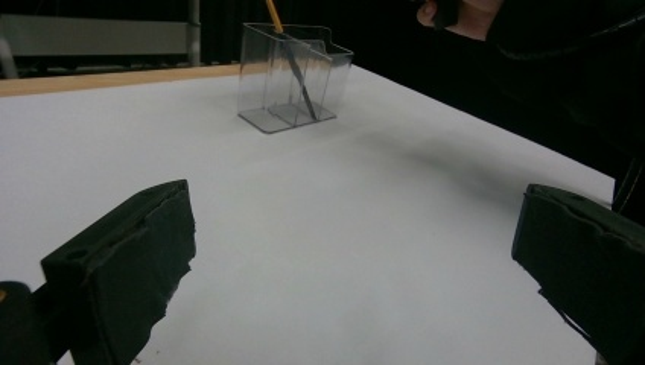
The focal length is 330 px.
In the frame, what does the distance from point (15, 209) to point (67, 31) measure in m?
1.56

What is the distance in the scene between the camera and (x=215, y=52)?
7.270 ft

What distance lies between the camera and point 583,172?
485 mm

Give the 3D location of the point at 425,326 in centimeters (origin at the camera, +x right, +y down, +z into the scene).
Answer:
(6.4, 8.9, 20.5)

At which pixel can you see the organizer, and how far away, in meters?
(262, 75), 0.344 meters

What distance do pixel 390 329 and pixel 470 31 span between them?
11.30 inches

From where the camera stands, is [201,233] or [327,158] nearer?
[201,233]

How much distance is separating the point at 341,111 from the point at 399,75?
0.37 metres

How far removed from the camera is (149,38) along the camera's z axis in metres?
1.58

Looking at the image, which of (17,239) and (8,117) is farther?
(8,117)

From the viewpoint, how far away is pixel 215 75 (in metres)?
0.54

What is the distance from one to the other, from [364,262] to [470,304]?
0.08 meters

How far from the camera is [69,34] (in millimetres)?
1365

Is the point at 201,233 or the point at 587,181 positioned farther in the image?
the point at 587,181

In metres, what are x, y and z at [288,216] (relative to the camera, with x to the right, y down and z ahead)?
(-0.027, 0.027, 0.263)

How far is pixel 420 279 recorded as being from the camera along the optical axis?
0.778 ft

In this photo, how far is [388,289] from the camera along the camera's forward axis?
223mm

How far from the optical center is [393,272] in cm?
23.7
